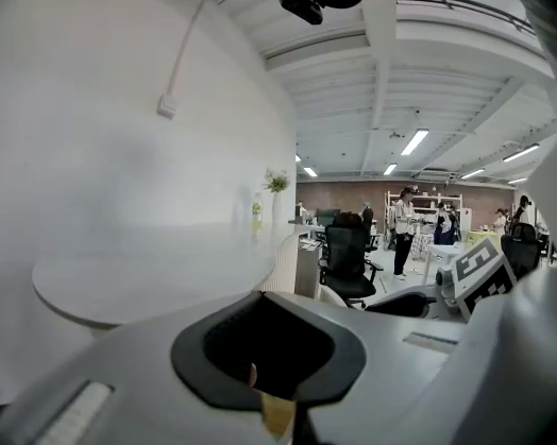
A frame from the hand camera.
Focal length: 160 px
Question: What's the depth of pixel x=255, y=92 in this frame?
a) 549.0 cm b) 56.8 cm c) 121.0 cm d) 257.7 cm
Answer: c)

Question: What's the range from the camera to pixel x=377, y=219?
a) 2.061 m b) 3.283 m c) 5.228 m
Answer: c)

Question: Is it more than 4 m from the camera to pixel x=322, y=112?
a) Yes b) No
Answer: b)

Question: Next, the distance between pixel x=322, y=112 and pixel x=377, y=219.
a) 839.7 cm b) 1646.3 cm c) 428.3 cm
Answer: c)

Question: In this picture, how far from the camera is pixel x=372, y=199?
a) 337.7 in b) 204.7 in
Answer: b)

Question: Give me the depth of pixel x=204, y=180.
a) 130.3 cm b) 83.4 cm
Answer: b)

